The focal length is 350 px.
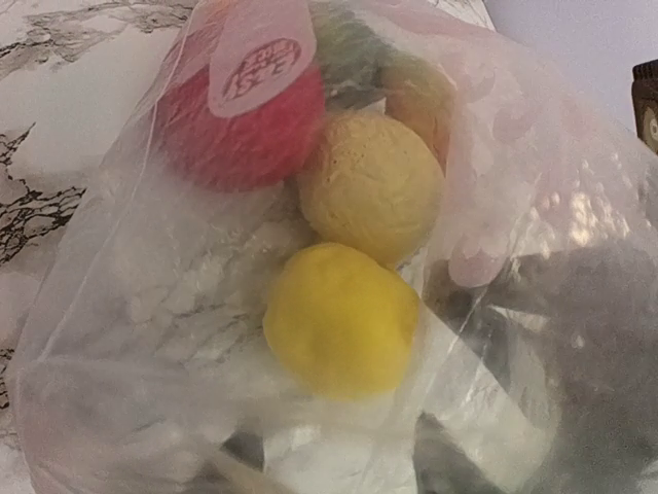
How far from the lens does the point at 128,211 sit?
137mm

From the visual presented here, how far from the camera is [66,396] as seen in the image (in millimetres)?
109

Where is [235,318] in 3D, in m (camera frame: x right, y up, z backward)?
(-0.048, -0.031, -0.163)

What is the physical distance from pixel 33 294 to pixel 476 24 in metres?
0.577

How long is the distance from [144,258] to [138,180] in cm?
3.7

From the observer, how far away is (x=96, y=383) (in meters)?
0.119

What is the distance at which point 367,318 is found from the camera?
5.74 inches

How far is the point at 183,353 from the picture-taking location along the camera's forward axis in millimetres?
145

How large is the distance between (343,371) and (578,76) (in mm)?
581

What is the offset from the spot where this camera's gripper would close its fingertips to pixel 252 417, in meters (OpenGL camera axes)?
(-0.043, -0.029, -0.067)

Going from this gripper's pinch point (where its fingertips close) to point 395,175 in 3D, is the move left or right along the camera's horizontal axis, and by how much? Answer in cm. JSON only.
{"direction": "right", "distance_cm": 2.8}

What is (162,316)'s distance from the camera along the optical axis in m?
0.142

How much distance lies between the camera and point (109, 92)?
0.440 feet

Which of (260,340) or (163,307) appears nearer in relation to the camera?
(163,307)

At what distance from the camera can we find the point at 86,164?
0.127 metres

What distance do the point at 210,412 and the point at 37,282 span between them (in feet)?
0.325

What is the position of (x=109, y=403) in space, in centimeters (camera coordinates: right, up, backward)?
(-9.9, -6.5, -12.0)

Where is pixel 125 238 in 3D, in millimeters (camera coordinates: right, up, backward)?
(-93, 7, -136)

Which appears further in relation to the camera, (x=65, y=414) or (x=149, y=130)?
(x=149, y=130)

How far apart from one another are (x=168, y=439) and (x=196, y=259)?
8.7 cm

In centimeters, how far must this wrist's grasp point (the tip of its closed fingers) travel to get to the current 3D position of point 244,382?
8.2

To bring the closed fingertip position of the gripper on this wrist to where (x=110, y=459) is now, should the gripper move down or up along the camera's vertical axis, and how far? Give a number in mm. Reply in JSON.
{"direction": "down", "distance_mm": 39}

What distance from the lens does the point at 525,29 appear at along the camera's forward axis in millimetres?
456

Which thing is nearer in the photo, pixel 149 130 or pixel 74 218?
pixel 74 218

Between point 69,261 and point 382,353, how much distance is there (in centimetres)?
14.3
